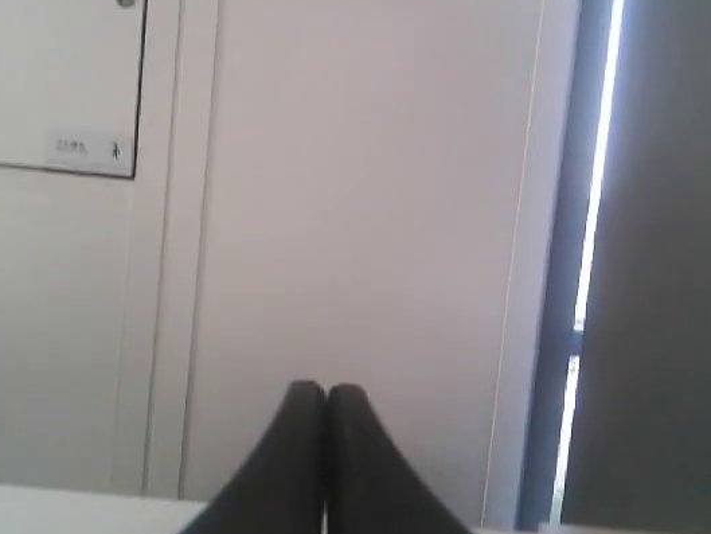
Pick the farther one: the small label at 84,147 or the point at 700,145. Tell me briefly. The small label at 84,147 is the more distant one.
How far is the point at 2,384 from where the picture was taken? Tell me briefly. The depth is 108.7 centimetres.
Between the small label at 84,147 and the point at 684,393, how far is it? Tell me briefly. Looks like 98.4 centimetres.
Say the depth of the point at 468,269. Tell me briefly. Estimated at 108.7 centimetres.
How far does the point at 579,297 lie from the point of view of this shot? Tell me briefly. Estimated at 106.8 centimetres.
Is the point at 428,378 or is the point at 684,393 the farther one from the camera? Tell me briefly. the point at 428,378
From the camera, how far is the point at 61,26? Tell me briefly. The depth is 106.6 centimetres.
